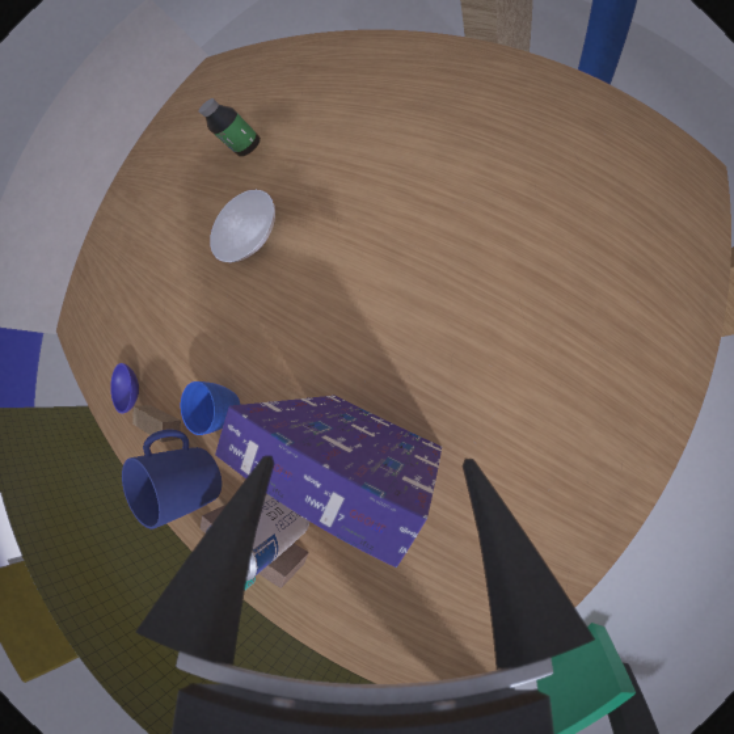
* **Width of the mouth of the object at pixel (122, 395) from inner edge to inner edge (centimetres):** 8
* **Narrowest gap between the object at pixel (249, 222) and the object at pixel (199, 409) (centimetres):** 16
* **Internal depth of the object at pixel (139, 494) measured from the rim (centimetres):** 11
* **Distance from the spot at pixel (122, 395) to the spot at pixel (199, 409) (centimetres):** 26
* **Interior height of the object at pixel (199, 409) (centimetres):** 6
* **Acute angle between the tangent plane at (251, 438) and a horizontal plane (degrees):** 0
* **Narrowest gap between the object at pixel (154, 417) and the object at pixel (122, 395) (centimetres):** 2
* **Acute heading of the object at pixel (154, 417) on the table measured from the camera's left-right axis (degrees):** 11
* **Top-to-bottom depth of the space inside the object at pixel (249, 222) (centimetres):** 3
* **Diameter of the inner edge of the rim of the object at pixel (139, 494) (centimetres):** 9
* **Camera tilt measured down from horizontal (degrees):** 74
